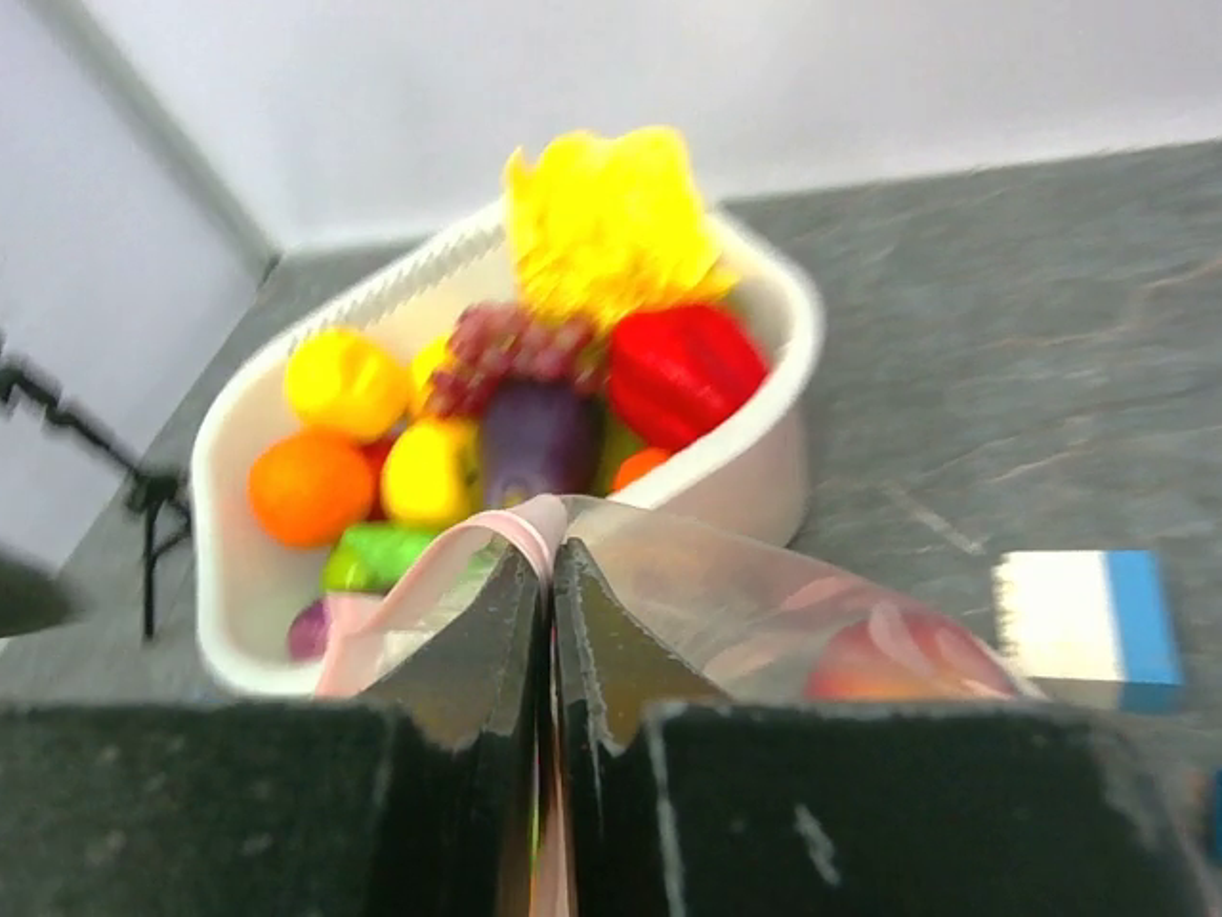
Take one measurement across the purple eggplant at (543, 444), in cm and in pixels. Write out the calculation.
Actual size ~ 6.7 cm
Endpoints: (480, 444), (602, 444)
Apparent size = 602 - 480 = 122 px
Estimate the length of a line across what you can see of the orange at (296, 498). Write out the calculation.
Actual size ~ 7.4 cm
Endpoints: (262, 526), (359, 449)
Apparent size = sqrt((359 - 262)**2 + (526 - 449)**2) = 124 px
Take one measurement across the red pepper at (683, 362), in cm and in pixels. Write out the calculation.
Actual size ~ 7.7 cm
Endpoints: (615, 412), (739, 323)
Apparent size = sqrt((739 - 615)**2 + (412 - 323)**2) = 153 px
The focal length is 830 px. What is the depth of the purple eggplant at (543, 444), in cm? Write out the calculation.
Depth = focal length * actual size / apparent size = 830 * 6.7 / 122 = 45.6 cm
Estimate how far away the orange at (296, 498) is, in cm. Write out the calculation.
Depth = focal length * actual size / apparent size = 830 * 7.4 / 124 = 49.5 cm
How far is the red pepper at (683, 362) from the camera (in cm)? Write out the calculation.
Depth = focal length * actual size / apparent size = 830 * 7.7 / 153 = 41.8 cm
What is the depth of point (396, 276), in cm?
54.5
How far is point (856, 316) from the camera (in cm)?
56.3
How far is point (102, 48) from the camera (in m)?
0.83
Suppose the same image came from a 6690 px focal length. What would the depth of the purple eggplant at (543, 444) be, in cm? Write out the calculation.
Depth = focal length * actual size / apparent size = 6690 * 6.7 / 122 = 367.4 cm
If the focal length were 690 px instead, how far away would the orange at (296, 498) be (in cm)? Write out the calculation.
Depth = focal length * actual size / apparent size = 690 * 7.4 / 124 = 41.2 cm
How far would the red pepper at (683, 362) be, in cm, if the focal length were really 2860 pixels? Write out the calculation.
Depth = focal length * actual size / apparent size = 2860 * 7.7 / 153 = 143.9 cm
